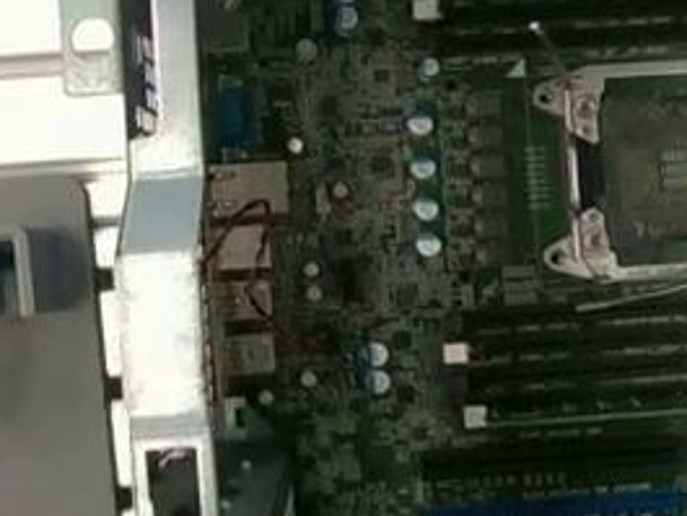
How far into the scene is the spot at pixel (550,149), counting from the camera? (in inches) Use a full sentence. The camera is separated from the spot at pixel (550,149) by 13.9 in.
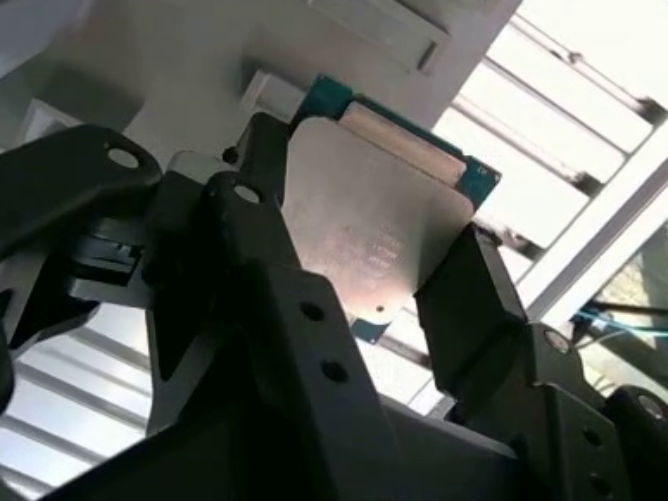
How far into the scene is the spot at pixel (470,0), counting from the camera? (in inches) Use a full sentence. The camera is separated from the spot at pixel (470,0) by 9.3 in.
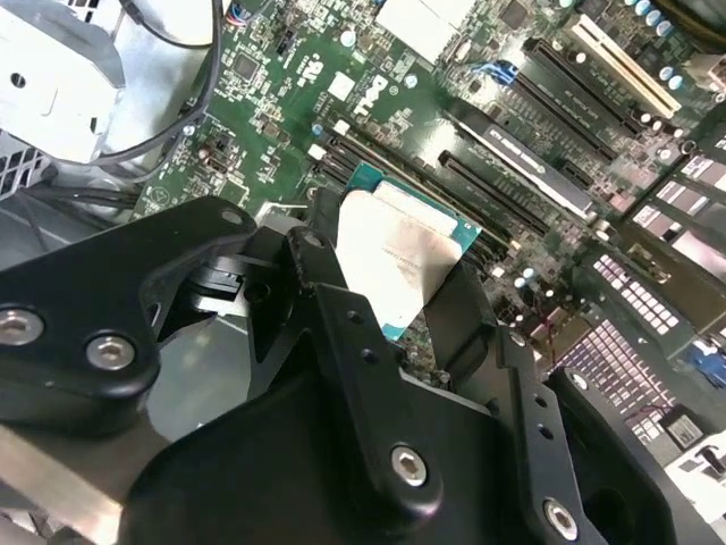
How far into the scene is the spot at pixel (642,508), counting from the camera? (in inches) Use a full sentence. The camera is separated from the spot at pixel (642,508) by 3.4 in.
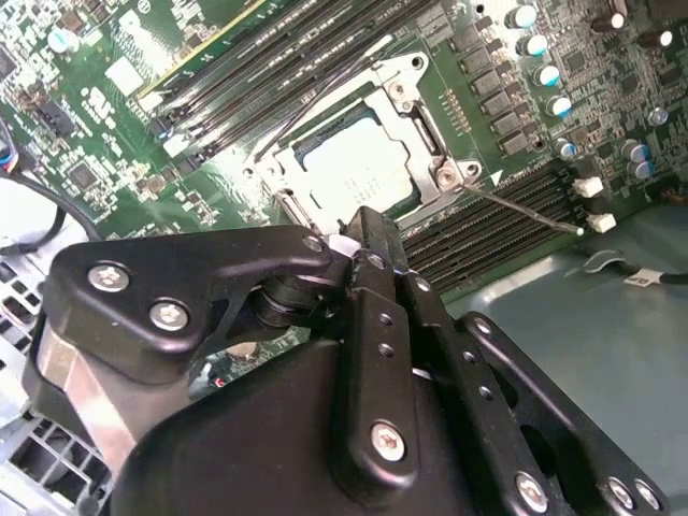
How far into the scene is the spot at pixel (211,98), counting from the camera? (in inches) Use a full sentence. The camera is separated from the spot at pixel (211,98) by 7.7 in.
